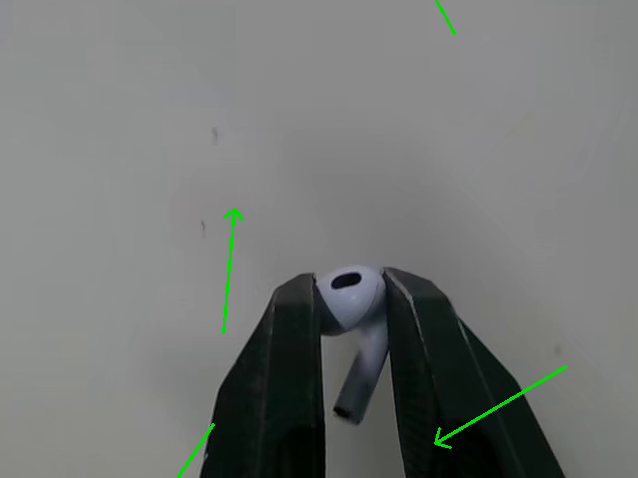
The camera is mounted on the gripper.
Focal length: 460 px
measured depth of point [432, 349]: 69 mm
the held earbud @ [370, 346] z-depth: 93 mm
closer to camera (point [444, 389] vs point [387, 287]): Point [444, 389]
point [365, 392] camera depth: 93 mm
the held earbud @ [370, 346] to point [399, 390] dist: 16 mm
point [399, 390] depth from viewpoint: 78 mm
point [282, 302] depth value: 79 mm
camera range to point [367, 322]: 92 mm
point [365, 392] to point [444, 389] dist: 32 mm
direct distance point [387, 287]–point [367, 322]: 8 mm
